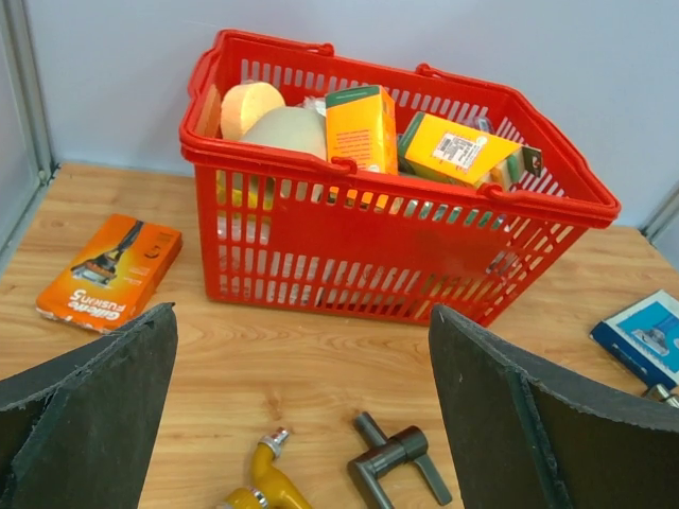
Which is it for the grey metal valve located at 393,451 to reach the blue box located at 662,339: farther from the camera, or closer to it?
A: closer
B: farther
B
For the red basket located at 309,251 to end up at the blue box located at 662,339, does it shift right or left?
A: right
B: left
A
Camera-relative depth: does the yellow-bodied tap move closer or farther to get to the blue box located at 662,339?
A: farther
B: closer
A
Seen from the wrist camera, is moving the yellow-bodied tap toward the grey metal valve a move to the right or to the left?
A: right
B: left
A
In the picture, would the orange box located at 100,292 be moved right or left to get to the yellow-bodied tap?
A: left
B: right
B
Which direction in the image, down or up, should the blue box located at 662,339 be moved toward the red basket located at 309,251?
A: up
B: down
A
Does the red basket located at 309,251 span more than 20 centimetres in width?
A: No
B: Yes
B
